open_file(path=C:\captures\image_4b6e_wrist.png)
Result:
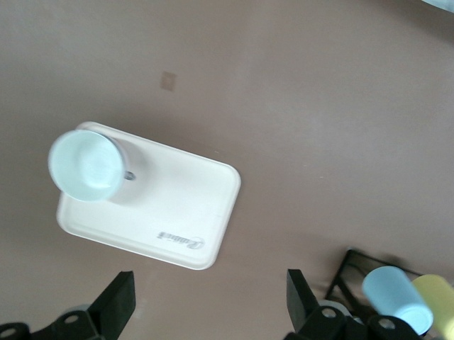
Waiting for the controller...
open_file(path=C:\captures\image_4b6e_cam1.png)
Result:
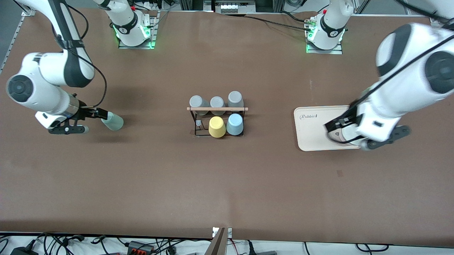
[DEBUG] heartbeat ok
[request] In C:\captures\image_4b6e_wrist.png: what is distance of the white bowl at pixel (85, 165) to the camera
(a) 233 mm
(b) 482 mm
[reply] (b)
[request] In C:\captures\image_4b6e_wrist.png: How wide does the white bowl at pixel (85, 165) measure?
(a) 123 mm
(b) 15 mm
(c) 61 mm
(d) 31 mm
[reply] (a)
